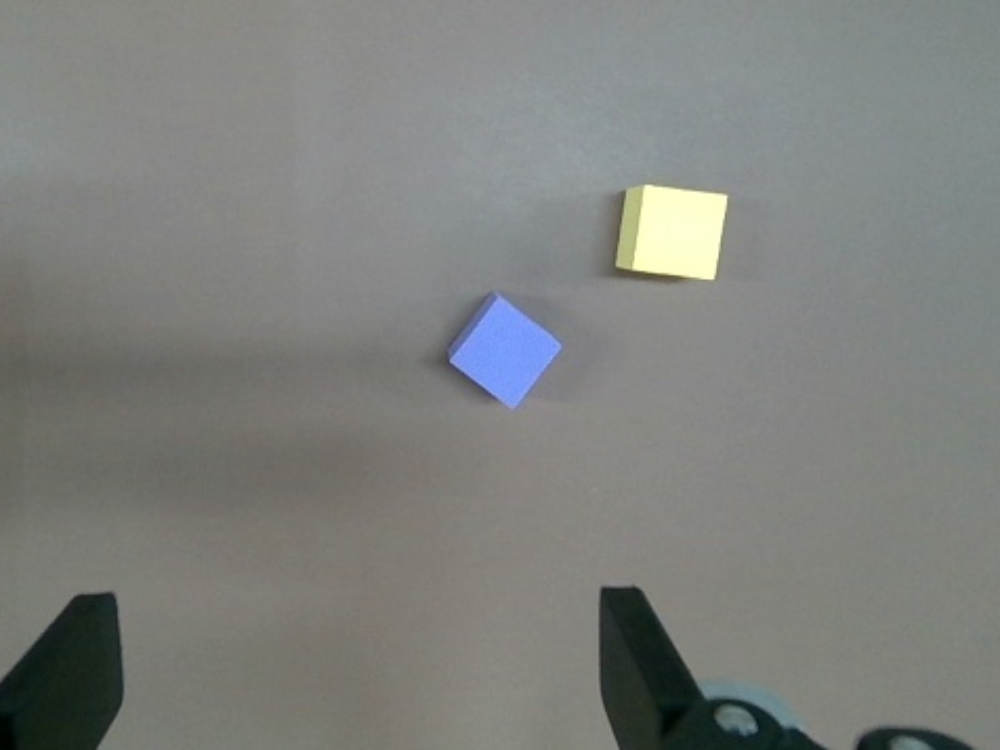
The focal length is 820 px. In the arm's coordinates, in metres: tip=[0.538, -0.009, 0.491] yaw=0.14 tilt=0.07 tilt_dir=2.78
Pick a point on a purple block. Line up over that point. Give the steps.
Purple block: pixel (505, 347)
Spot straight below the gripper: (431, 330)
Error right in the image ≈ 0.057 m
Error up in the image ≈ -0.007 m
Image right, in the arm's axes = (cos(yaw), sin(yaw)) = (cos(0.14), sin(0.14)) = (0.990, 0.140)
Image up, in the arm's axes = (-sin(yaw), cos(yaw)) = (-0.140, 0.990)
Move = error right × image right + error up × image up = 0.057 × (0.990, 0.140) + (-0.007) × (-0.140, 0.990) = (0.057, 0.001) m
New position = tip + move = (0.538, -0.009) + (0.057, 0.001) = (0.595, -0.008) m
Length of the move = √(0.057² + 0.001²) = 0.057 m
Lined up to begin with (within 0.02 m)? 0.057 ≥ 0.02, so no
